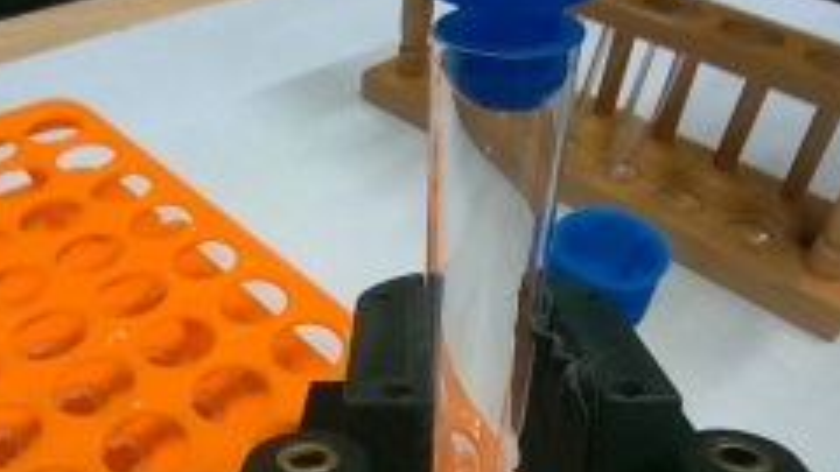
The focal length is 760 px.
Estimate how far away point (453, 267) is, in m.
0.074
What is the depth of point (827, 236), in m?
0.271
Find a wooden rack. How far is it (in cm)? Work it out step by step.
Location: (796, 249)
Edges: (683, 263), (799, 31)
Size in the image = sqrt((799 - 683)^2 + (263 - 31)^2) = 259 px
Real size: about 9.0 cm
Depth = focal length * real size / size in the image = 760 * 9.0 / 259 = 26.4 cm
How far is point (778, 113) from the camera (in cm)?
39.7
